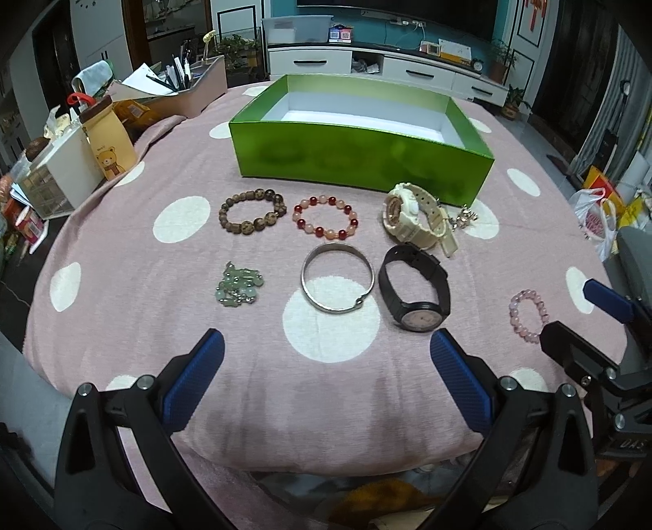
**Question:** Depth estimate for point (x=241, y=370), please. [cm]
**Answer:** 15.6 cm

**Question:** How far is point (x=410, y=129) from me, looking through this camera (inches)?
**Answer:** 14.1 in

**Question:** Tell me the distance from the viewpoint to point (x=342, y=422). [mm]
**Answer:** 139 mm

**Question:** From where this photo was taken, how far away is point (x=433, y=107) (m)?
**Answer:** 0.332 m

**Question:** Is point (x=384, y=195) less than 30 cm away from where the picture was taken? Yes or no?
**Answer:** Yes

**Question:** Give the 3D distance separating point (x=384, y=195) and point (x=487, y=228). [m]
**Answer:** 0.128 m

